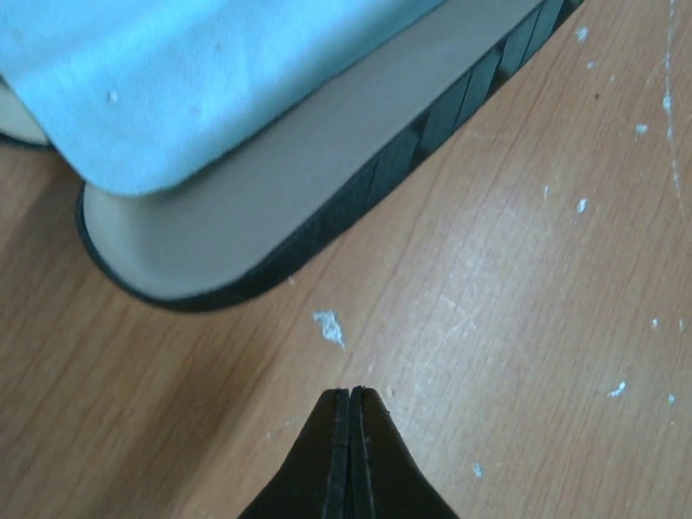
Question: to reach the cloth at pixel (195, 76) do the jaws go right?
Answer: No

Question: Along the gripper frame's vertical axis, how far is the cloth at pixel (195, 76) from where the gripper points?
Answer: 6.9 cm up

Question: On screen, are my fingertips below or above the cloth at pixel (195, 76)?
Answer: Below

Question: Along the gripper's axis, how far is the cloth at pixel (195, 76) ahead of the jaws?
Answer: Roughly 3.7 cm

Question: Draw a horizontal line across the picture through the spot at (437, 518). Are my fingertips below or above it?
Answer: Above

